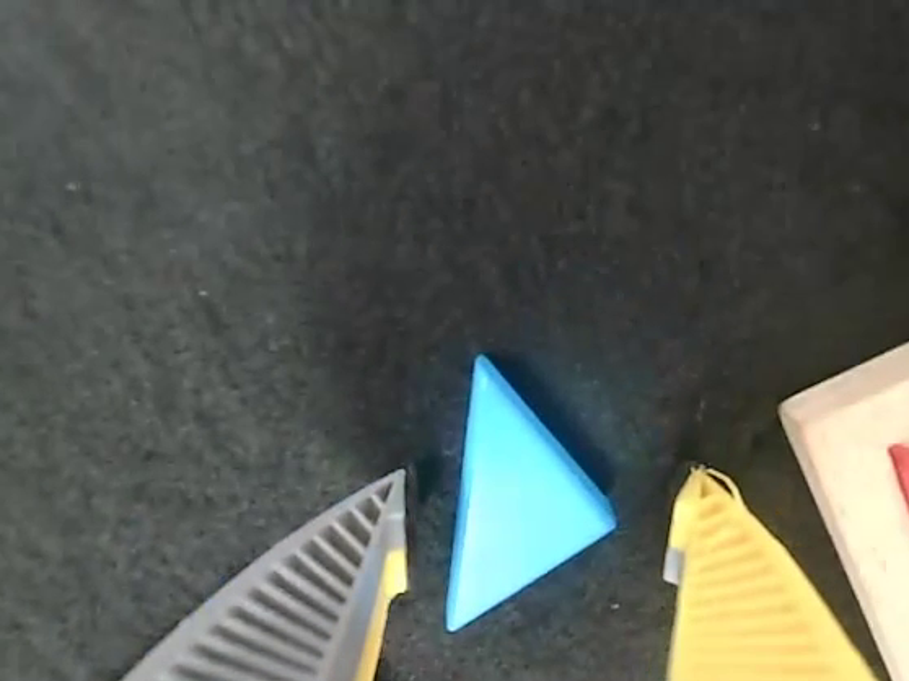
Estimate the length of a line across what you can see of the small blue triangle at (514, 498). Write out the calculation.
Real size ≈ 2.4 cm
Edge pixels: (459, 492), (612, 509)
Size in the image = √((612 − 459)² + (509 − 492)²) = 154 px
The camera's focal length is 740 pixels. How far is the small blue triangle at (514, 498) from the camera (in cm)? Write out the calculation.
Distance = focal length × real size ÷ size in the image = 740 × 2.4 ÷ 154 = 11.5 cm
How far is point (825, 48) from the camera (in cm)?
9.0
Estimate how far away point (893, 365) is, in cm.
10.6
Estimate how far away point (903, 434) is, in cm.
10.9
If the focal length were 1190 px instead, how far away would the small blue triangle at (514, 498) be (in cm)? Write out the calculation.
Distance = focal length × real size ÷ size in the image = 1190 × 2.4 ÷ 154 = 18.5 cm
